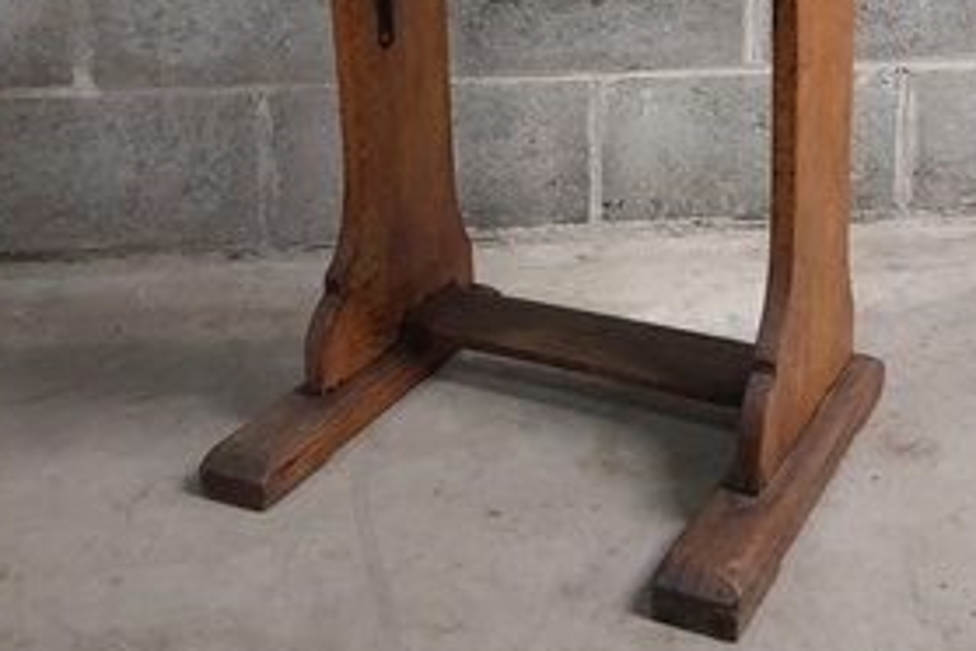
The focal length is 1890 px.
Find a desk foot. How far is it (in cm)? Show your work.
Location: (760, 523)
Endpoints: (676, 624), (879, 365)
Size in pixels = sqrt((879 - 676)^2 + (624 - 365)^2) = 329 px
Actual size: about 26.3 cm
Depth = focal length * actual size / size in pixels = 1890 * 26.3 / 329 = 151.1 cm
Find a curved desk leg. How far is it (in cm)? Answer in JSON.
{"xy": [806, 218], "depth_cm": 162.3}
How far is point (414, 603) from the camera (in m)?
1.511
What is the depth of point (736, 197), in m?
2.304
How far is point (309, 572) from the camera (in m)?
1.553
